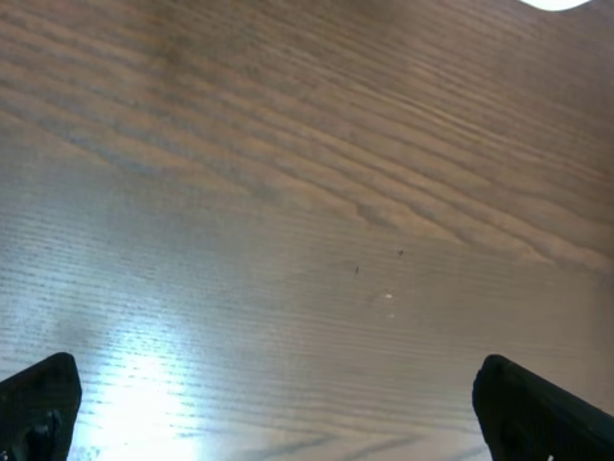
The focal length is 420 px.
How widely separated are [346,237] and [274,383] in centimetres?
12.4

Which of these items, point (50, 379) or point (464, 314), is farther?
point (464, 314)

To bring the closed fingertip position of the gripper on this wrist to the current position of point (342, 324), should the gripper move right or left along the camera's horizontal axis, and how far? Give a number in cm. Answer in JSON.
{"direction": "right", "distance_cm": 3.5}

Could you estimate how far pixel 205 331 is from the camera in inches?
11.32

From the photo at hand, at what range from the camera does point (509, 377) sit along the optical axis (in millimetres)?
86

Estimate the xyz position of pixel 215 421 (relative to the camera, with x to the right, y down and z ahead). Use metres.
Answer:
(-0.069, 0.144, 0.306)

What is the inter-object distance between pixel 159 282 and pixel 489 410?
0.735 ft

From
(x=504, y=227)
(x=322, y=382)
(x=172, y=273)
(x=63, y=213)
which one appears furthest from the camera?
(x=504, y=227)

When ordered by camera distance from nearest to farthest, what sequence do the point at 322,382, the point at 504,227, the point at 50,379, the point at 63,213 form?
the point at 50,379, the point at 63,213, the point at 322,382, the point at 504,227

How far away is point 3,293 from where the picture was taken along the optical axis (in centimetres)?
23.7

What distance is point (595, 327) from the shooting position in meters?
0.42

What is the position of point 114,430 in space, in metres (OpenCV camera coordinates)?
(-0.136, 0.141, 0.281)

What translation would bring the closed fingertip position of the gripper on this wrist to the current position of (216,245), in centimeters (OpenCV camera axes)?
(-5.3, -2.4, 18.2)

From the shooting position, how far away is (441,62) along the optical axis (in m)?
0.30

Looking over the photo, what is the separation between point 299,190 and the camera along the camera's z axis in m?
0.29

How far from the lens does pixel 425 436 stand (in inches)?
15.05

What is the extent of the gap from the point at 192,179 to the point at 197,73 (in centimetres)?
6.5

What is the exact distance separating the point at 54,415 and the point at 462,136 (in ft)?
1.03

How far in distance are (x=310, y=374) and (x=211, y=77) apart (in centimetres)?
22.8

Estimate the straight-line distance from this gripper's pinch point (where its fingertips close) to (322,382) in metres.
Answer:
0.25

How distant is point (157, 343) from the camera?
0.28m

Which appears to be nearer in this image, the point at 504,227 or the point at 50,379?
the point at 50,379

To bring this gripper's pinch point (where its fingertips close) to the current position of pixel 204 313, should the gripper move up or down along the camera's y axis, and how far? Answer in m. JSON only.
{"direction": "down", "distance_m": 0.023}

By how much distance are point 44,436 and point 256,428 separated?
0.863ft

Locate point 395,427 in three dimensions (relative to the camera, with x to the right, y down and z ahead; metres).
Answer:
(0.077, 0.172, 0.368)

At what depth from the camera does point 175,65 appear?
0.24 m

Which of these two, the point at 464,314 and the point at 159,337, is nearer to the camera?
the point at 159,337
